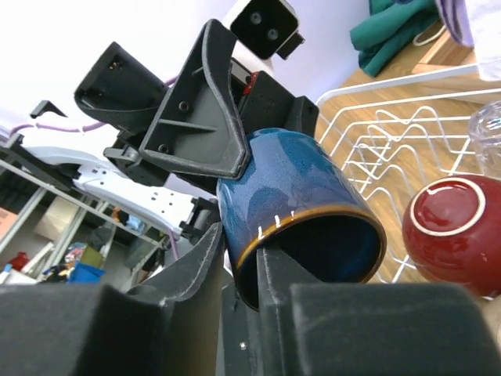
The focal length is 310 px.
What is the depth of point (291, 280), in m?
0.080
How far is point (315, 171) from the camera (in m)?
0.121
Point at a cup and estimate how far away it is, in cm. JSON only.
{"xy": [293, 201], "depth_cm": 10.9}
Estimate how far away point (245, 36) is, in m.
0.236
